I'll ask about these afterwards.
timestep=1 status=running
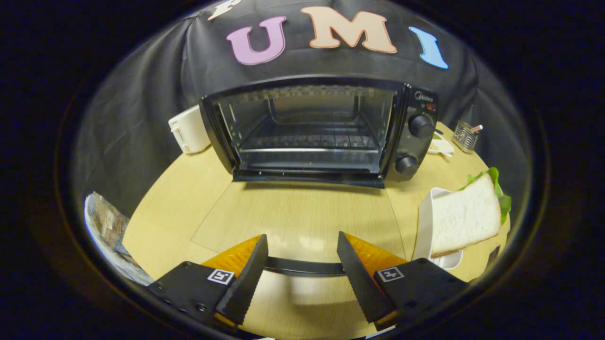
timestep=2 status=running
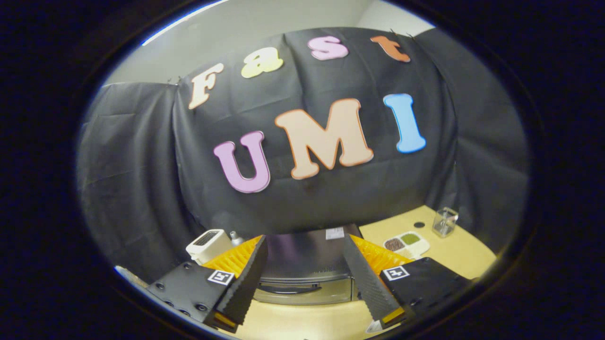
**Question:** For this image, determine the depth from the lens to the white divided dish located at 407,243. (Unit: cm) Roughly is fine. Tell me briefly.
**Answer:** Somewhere near 43 centimetres.

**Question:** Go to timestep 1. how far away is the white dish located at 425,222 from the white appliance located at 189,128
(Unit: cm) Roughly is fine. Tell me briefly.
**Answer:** About 62 centimetres, straight-line.

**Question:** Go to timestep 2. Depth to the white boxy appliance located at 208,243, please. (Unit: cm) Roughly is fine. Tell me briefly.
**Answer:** 47 centimetres from the camera.

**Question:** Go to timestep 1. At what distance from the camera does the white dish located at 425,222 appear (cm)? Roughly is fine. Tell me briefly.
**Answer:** Looks like 16 centimetres.

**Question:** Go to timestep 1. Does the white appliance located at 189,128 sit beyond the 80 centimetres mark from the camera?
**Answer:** no

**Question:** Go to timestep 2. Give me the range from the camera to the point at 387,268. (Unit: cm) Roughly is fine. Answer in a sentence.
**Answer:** The camera is 7 centimetres from the point at 387,268.

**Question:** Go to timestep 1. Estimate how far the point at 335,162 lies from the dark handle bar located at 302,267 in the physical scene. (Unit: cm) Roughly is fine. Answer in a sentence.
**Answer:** It's about 18 centimetres.

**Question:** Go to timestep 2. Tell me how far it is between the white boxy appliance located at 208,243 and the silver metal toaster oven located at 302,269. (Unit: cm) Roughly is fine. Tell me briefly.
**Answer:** Around 44 centimetres.

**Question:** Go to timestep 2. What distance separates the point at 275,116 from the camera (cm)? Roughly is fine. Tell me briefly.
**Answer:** 60 centimetres.

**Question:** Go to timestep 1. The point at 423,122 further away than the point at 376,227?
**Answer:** no

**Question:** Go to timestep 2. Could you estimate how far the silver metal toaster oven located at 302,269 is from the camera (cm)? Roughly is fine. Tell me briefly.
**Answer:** Roughly 26 centimetres.

